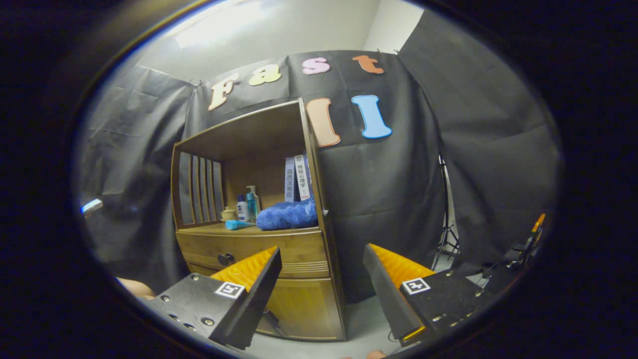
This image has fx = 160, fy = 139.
Input: Say the depth of the spot at (400, 153). (Unit: mm) A rough figure will do.
Output: 741 mm
Input: Which is the more faraway one, the spot at (220, 90) or the spot at (336, 305)?
Output: the spot at (220, 90)
Input: How far off is the spot at (414, 80) from whoever took this picture? (Unit: mm) A rough figure will do.
Output: 765 mm
